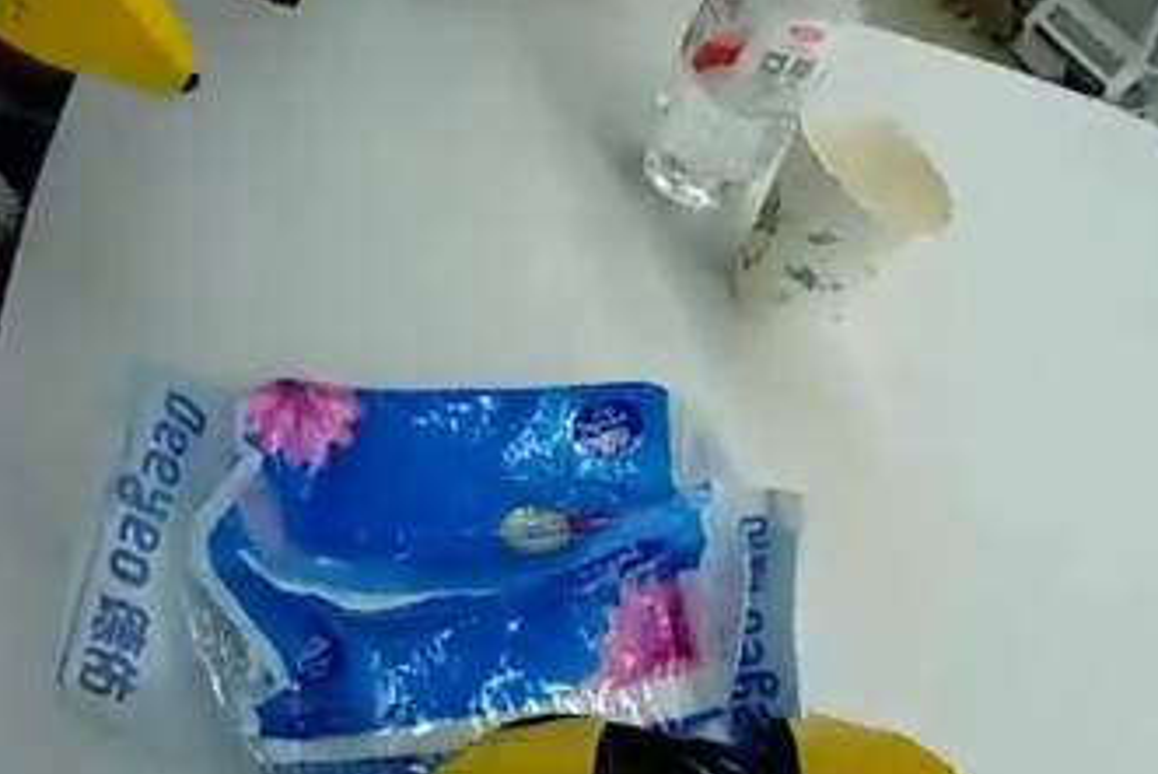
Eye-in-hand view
For a two-finger grasp, how wide is the paper cup? I need it in metres.
~0.053 meters.

How far is the bottle from where the picture was taken? I need it in metres.
~0.253 meters.

Depth check: which is nearer the camera, the paper cup or the blue packet at (386, 495)?
The blue packet.

